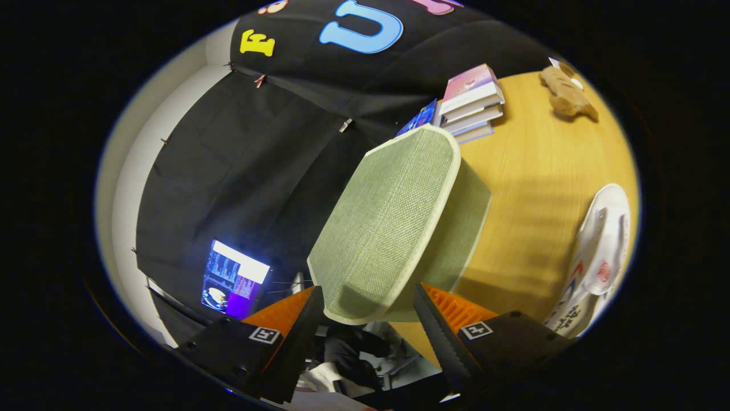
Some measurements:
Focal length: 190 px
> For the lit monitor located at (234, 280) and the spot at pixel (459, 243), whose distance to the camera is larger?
lit monitor located at (234, 280)
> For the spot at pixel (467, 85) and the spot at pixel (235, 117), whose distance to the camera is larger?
spot at pixel (235, 117)
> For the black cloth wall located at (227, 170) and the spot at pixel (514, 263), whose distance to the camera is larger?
black cloth wall located at (227, 170)
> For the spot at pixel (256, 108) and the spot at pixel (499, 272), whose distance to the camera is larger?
spot at pixel (256, 108)
